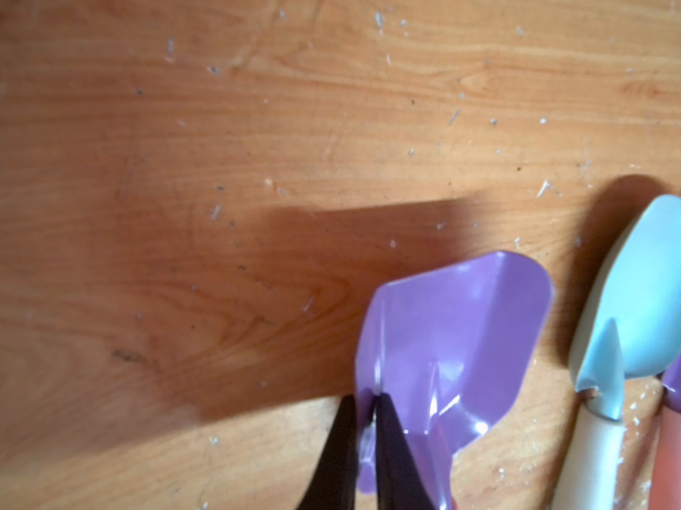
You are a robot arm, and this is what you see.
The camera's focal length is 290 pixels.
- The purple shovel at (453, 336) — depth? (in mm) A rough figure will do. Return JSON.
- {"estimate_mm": 105}
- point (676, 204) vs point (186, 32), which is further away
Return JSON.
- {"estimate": "point (676, 204)"}
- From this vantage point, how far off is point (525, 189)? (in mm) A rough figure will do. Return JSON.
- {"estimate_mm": 102}
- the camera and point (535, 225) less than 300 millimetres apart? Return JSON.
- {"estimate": true}
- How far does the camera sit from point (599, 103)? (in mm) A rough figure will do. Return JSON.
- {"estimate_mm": 101}
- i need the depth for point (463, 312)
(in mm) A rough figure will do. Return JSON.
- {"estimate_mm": 103}
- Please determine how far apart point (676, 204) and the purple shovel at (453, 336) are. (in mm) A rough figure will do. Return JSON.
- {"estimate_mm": 114}
